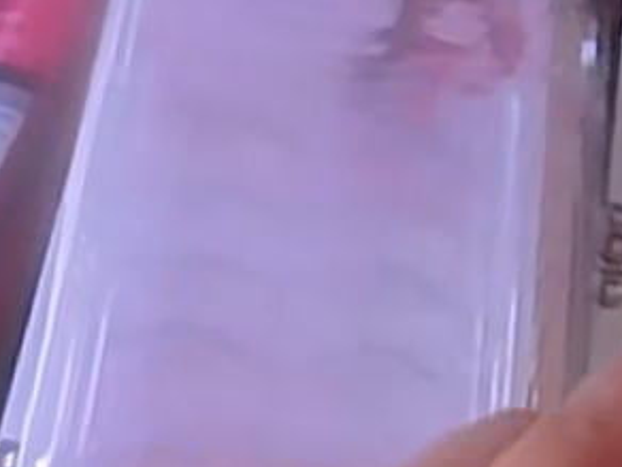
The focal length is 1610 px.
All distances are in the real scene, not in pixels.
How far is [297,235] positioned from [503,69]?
6.6 cm

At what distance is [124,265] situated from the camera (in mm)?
357

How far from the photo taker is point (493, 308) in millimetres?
355

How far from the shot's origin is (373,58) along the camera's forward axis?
38.0 cm

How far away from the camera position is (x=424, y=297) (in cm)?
35.5

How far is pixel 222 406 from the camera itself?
13.50 inches

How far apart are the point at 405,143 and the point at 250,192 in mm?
38

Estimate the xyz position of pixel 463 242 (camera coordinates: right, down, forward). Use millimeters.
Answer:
(34, 2, 360)

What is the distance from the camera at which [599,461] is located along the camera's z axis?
0.257 m

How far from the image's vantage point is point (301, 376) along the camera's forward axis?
34.7 cm

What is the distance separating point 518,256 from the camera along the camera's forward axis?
1.181ft

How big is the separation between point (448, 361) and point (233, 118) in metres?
0.075

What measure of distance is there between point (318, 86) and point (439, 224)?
4.5 centimetres

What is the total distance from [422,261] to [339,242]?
0.019 metres

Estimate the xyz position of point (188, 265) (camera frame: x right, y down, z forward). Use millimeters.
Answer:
(-27, 7, 355)

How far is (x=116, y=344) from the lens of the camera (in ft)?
1.144

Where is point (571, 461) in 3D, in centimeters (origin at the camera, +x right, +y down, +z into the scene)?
(4.1, 3.6, 25.6)

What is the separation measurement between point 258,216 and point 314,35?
0.050 m
